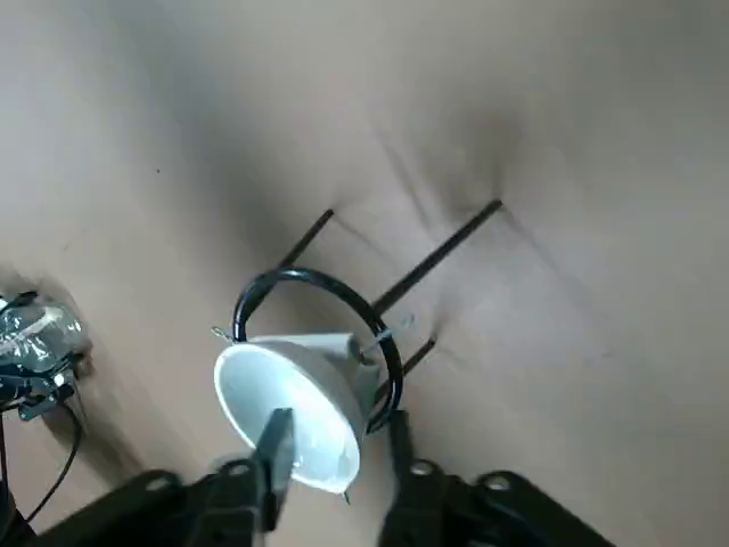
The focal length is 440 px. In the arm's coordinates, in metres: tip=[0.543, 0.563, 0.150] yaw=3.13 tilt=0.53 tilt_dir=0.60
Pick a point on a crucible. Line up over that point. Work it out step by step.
Crucible: pixel (321, 424)
Going straight down, the gripper lands at: (355, 411)
Offset right in the image ≈ -0.011 m
Offset up in the image ≈ -0.005 m
Image right, in the arm's axes = (cos(yaw), sin(yaw)) = (cos(3.13), sin(3.13)) = (-1.000, 0.012)
Image up, in the arm's axes = (-sin(yaw), cos(yaw)) = (-0.012, -1.000)
Move = offset right × image right + offset up × image up = -0.011 × (-1.000, 0.012) + (-0.005) × (-0.012, -1.000) = (0.011, 0.005) m
Target = tip + move = (0.543, 0.563) + (0.011, 0.005) = (0.554, 0.568) m
Distance to move = √(0.011² + 0.005²) = 0.012 m
Already lined up (within 0.02 m)? 0.012 < 0.02, so yes
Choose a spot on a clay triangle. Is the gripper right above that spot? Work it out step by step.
Clay triangle: pixel (383, 336)
Going straight down, the gripper lands at: (355, 411)
Offset right in the image ≈ 0.005 m
Offset up in the image ≈ 0.025 m
Image right, in the arm's axes = (cos(yaw), sin(yaw)) = (cos(3.13), sin(3.13)) = (-1.000, 0.012)
Image up, in the arm's axes = (-sin(yaw), cos(yaw)) = (-0.012, -1.000)
Move = offset right × image right + offset up × image up = 0.005 × (-1.000, 0.012) + 0.025 × (-0.012, -1.000) = (-0.005, -0.025) m
Target = tip + move = (0.543, 0.563) + (-0.005, -0.025) = (0.538, 0.538) m
Distance to move = √((-0.005)² + (-0.025)²) = 0.025 m
Lined up (within 0.02 m)? 0.025 ≥ 0.02, so no
